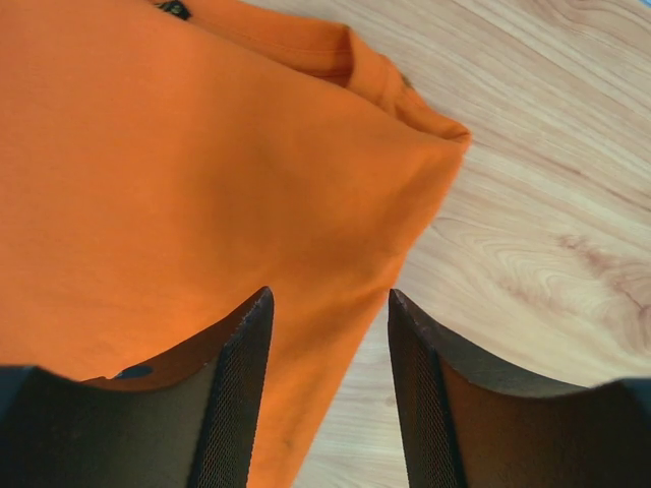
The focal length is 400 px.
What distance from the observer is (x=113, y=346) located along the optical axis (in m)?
0.17

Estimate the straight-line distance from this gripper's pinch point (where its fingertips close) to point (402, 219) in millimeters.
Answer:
52

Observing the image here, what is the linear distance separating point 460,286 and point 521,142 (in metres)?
0.08

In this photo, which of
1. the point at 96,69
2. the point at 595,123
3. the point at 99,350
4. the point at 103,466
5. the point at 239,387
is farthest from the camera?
the point at 595,123

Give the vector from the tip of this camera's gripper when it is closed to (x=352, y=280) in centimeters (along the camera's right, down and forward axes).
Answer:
(1.0, -0.6, 2.5)

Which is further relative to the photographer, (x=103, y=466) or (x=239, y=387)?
(x=239, y=387)

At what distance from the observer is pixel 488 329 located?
0.23m

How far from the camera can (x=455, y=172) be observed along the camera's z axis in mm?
179

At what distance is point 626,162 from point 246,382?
247 mm

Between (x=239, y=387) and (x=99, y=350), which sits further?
(x=99, y=350)

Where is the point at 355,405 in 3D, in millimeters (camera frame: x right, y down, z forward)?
(13, 90, 226)

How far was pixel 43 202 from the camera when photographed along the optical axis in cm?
15.1

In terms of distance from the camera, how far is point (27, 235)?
15.2 cm

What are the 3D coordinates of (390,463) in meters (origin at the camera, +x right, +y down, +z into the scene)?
(0.035, 0.132, 0.240)

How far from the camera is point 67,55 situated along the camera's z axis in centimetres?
14.1

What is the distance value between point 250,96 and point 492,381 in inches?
5.32

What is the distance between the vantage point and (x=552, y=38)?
203 millimetres

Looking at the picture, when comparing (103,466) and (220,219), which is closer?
(103,466)

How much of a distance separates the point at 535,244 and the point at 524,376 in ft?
0.59

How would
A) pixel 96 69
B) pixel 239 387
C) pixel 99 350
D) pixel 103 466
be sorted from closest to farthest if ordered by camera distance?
1. pixel 103 466
2. pixel 239 387
3. pixel 96 69
4. pixel 99 350

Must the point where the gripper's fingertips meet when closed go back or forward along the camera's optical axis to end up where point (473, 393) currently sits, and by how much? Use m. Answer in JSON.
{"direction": "back", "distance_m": 0.089}

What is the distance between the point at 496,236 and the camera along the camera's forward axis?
22.2 cm

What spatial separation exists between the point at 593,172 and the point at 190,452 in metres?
0.25

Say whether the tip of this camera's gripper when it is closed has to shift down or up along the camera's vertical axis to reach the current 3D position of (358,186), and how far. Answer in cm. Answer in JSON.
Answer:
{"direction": "up", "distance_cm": 4.6}

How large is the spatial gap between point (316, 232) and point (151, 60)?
3.59 inches

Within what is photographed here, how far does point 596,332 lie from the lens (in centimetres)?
25.4

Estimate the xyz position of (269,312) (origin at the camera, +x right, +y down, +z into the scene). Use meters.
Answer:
(-0.022, 0.023, 0.138)
